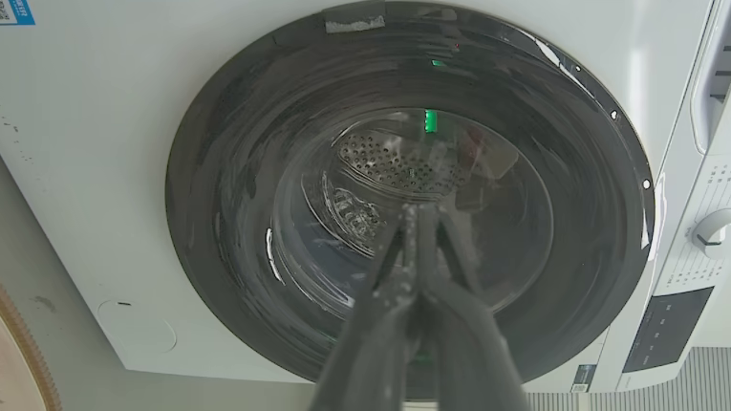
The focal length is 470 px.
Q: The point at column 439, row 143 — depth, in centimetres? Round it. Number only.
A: 47
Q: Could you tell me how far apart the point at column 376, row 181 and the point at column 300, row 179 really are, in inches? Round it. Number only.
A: 3
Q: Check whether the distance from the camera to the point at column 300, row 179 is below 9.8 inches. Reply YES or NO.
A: NO
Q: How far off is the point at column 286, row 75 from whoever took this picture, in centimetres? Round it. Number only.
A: 41
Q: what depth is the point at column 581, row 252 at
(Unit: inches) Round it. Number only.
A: 18
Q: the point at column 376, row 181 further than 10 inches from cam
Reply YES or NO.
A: YES
